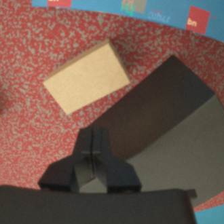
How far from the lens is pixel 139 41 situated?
0.150 meters

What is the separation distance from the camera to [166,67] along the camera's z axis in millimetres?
149

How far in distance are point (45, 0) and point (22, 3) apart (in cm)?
3.8

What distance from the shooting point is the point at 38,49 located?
0.152m

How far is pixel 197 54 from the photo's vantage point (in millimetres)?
156

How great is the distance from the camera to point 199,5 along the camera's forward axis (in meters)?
0.112

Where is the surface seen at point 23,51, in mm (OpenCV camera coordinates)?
(-84, -56, 152)

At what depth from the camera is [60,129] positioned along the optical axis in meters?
0.202

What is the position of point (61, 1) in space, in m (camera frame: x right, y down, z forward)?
(-0.036, -0.079, 0.110)

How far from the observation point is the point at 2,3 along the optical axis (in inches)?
4.89

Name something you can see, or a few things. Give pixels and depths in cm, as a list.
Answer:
- box (88, 77): 14.1 cm

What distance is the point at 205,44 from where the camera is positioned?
0.151 metres
